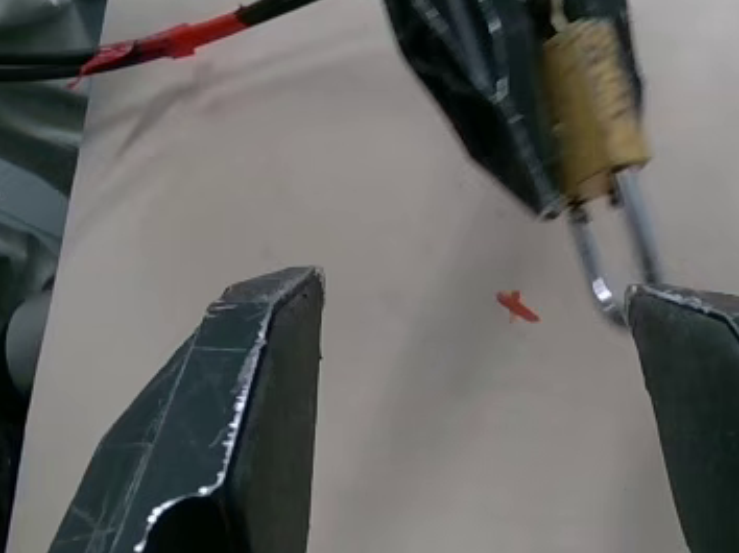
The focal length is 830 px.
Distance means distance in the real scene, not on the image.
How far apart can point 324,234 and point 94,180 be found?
10.0 cm

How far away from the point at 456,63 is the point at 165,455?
0.264 ft

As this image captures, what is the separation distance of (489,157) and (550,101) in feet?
0.043

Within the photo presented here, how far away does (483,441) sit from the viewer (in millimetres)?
232

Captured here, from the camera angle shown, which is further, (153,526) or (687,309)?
(687,309)

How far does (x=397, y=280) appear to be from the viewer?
265 millimetres

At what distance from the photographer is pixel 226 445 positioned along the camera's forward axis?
0.065 metres

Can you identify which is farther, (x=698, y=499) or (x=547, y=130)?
(x=547, y=130)

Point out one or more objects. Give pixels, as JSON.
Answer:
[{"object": "thin shackle", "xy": [612, 251]}]

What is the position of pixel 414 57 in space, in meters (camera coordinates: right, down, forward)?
(0.008, -0.037, 0.135)

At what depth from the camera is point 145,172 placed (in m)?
0.313

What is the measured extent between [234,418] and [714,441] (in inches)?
1.80

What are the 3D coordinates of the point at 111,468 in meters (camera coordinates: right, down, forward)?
(-0.020, 0.015, 0.065)

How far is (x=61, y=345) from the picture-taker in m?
0.289

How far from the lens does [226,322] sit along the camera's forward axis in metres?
0.077

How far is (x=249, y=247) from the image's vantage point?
0.284m

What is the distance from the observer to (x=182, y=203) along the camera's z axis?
301 mm

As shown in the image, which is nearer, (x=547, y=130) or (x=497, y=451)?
(x=547, y=130)
